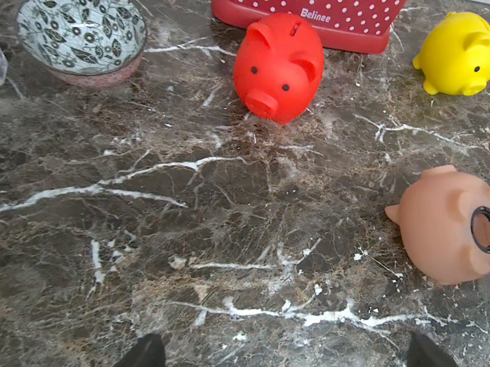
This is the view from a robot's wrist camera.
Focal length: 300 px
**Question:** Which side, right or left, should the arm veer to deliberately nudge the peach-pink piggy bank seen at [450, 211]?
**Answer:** Right

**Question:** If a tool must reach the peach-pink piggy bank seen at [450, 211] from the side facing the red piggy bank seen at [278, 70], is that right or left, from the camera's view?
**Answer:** Left

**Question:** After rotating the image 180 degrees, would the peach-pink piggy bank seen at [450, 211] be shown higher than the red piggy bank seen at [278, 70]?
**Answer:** Yes

